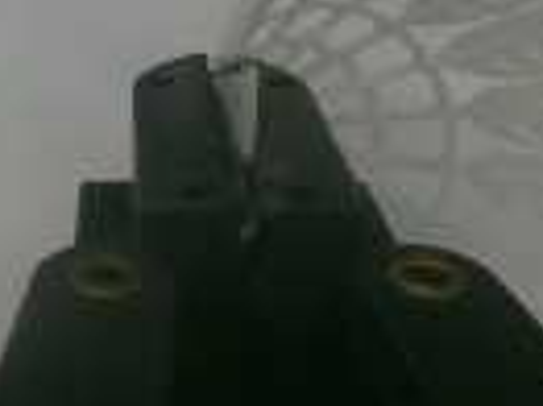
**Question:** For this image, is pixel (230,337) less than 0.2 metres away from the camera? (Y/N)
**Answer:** Y.

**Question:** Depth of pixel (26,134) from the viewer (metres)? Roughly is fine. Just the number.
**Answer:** 0.23

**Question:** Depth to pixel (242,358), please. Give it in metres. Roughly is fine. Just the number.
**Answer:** 0.08

